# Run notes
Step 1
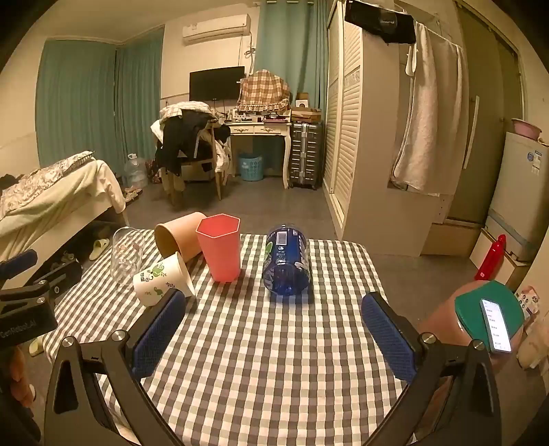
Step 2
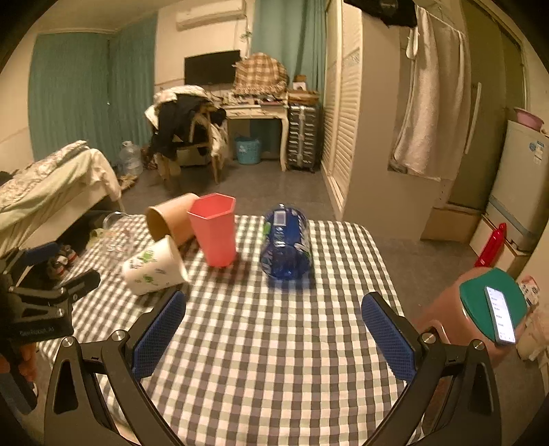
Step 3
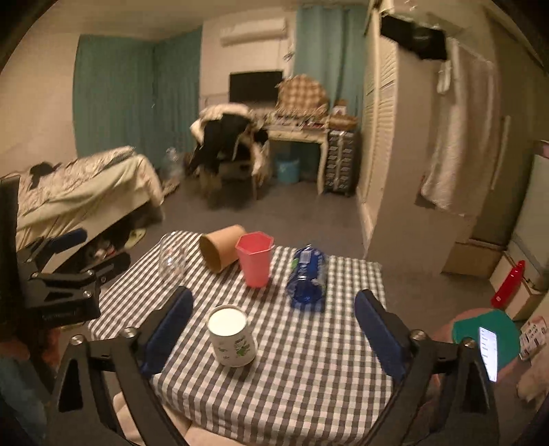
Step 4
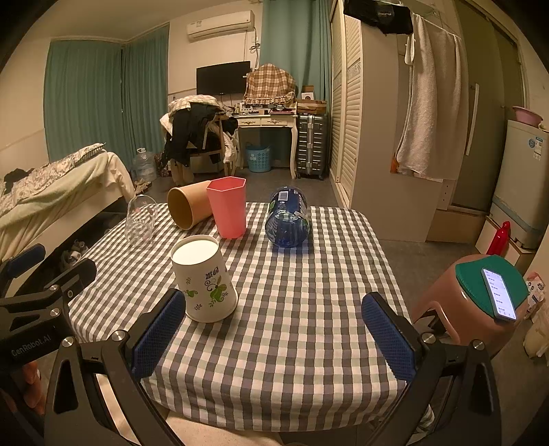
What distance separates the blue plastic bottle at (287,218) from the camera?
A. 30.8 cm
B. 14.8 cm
A
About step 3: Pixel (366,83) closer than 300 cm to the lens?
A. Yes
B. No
A
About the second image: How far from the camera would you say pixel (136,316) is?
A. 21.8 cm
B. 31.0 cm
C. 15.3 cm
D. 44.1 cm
A
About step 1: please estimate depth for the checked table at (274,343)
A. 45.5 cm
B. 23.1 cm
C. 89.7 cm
B
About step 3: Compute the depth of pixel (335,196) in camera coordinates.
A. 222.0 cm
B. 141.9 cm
A
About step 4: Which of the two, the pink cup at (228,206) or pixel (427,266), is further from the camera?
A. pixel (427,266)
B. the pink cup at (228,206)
A
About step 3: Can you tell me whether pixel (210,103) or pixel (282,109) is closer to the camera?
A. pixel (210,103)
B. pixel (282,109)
B
